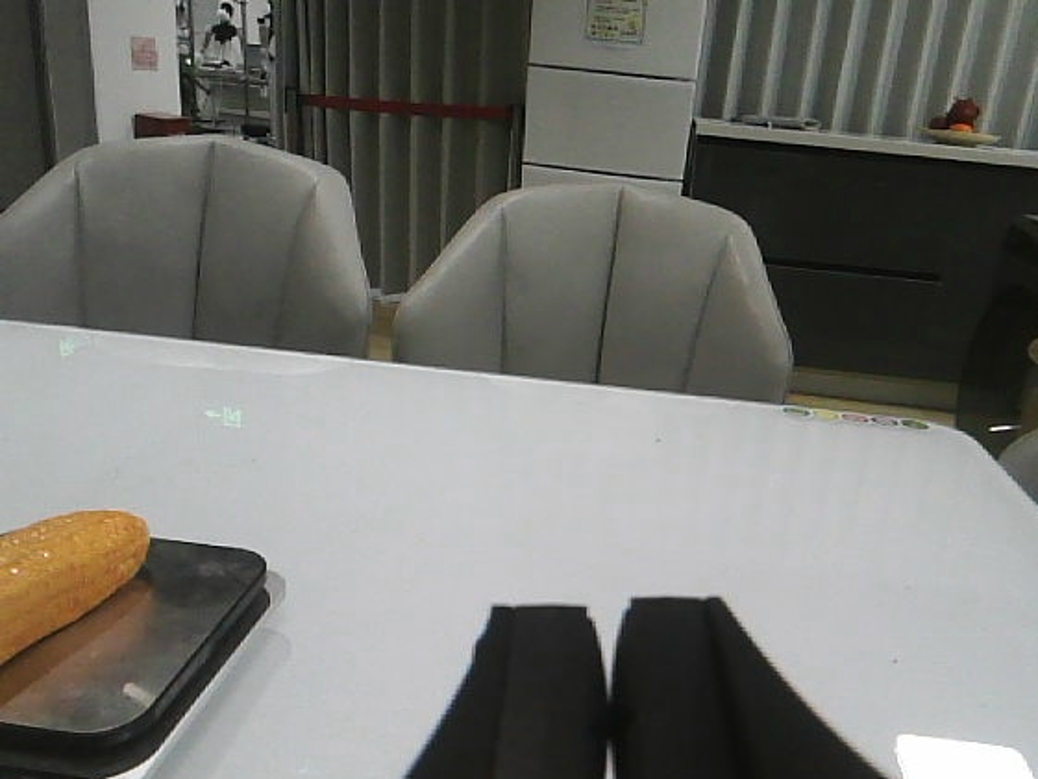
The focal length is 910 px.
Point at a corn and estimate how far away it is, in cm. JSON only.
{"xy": [61, 570], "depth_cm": 37.5}
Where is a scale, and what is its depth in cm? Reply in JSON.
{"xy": [111, 665], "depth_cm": 36.6}
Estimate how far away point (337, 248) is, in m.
1.118
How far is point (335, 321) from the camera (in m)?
1.089
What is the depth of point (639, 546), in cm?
58.7
